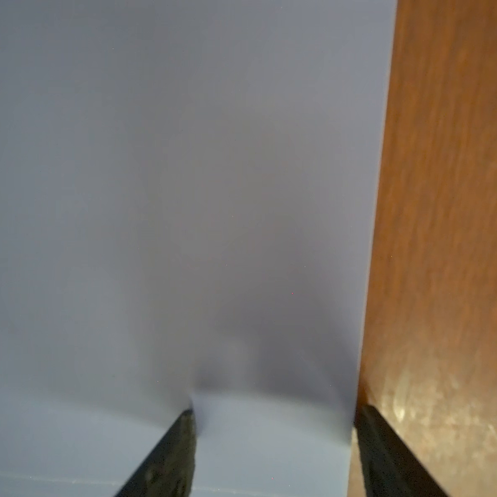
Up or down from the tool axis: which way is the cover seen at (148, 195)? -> Up
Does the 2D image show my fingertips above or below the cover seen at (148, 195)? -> Below
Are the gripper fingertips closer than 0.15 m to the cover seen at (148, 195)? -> Yes
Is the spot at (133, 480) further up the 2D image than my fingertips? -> No
